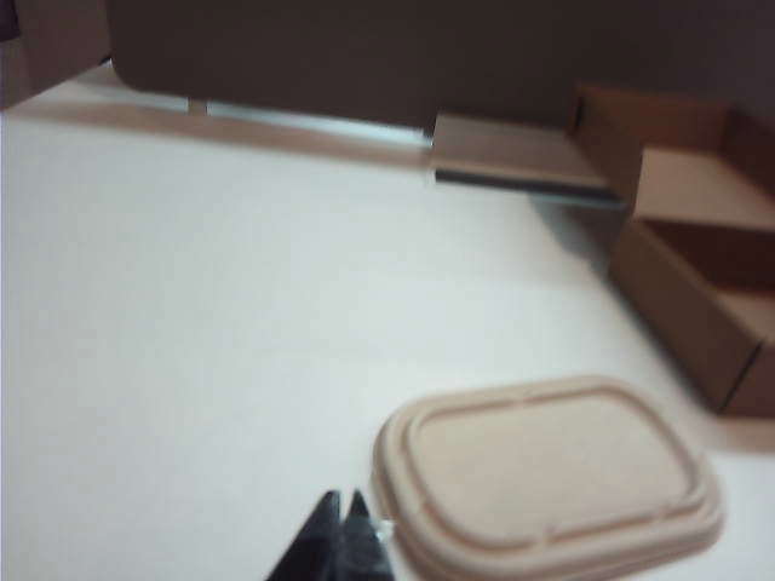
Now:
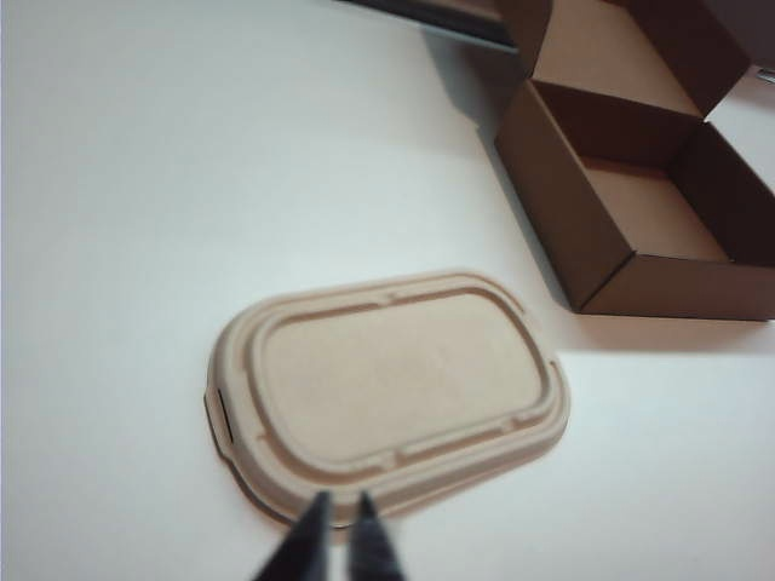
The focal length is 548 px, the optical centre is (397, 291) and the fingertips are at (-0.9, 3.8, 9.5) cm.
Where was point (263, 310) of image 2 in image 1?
[414, 406]
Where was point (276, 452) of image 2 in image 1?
[438, 522]
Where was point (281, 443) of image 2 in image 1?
[441, 514]
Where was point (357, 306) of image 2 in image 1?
[497, 403]
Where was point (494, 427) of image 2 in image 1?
[645, 514]
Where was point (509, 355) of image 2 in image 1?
[651, 449]
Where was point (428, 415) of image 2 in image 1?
[576, 498]
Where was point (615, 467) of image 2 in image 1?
out of view
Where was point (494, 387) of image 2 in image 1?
[639, 478]
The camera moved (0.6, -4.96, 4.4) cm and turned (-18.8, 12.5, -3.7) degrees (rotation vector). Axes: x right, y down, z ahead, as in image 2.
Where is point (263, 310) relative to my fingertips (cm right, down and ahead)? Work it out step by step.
Match in image 1: (414, 406)
Lens distortion: small
Corrected for the turn = (414, 406) rotated by (18.8, -12.5, 3.7) degrees = (291, 221)
Shift in y = 221 − 310 = -89 px
Pixels from centre = 221 − 291 = -70 px
Depth = (focal length × move down − pixels from centre × move ahead) ÷ shift = (548 × (-4.96) − (-70) × 4.4) ÷ (-89) = (-2718.08 − (-308)) ÷ (-89) = -2410.08 ÷ (-89) = 27.1 cm
Right of the camera = (x − centre x) × depth ÷ focal length = (263 − 397) × 27.1 ÷ 548 = -6.6 cm
Down from the camera = (y − centre y) × depth ÷ focal length = (310 − 291) × 27.1 ÷ 548 = 0.9 cm
Offset = (right, down, depth) − fingertips = (-6.6, 0.9, 27.1) − (-0.9, 3.8, 9.5) = (-5.7, -2.9, 17.6) cm
Between the fingers? no
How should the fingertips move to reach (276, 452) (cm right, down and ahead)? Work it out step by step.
Match in image 1: (438, 522)
Lens distortion: small
Corrected for the turn = (438, 522) rotated by (18.8, -12.5, 3.7) degrees = (310, 329)
Shift in y = 329 − 452 = -123 px
Pixels from centre = 329 − 291 = 38 px
Depth = (focal length × move down − pixels from centre × move ahead) ÷ shift = (548 × (-4.96) − 38 × 4.4) ÷ (-123) = (-2718.08 − 167.2) ÷ (-123) = -2885.28 ÷ (-123) = 23.5 cm
Right of the camera = (x − centre x) × depth ÷ focal length = (276 − 397) × 23.5 ÷ 548 = -5.2 cm
Down from the camera = (y − centre y) × depth ÷ focal length = (452 − 291) × 23.5 ÷ 548 = 6.9 cm
Offset = (right, down, depth) − fingertips = (-5.2, 6.9, 23.5) − (-0.9, 3.8, 9.5) = (-4.3, 3.1, 14.0) cm
Between the fingers? no
